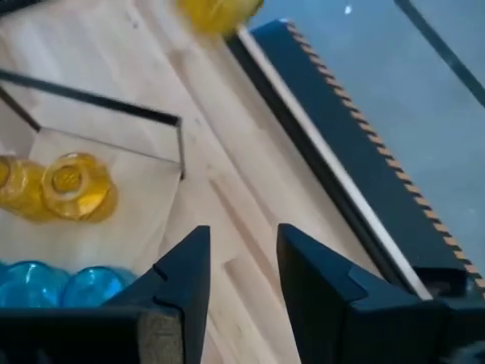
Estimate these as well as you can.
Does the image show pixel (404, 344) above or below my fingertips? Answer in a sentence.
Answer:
In the image, pixel (404, 344) is below the fingertips.
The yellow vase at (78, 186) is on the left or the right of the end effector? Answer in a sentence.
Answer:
With respect to the fingers, the yellow vase at (78, 186) is located on the left.
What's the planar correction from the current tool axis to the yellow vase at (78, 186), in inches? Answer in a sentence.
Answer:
The alignment correction needed for the yellow vase at (78, 186) in the tool frame is 5.6 inches left and 2.4 inches down.
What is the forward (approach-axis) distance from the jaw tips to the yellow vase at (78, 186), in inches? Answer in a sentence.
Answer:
In the gripper's forward direction, the gap from the tips to the yellow vase at (78, 186) measures 7.9 inches.
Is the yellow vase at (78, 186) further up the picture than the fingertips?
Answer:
Yes.
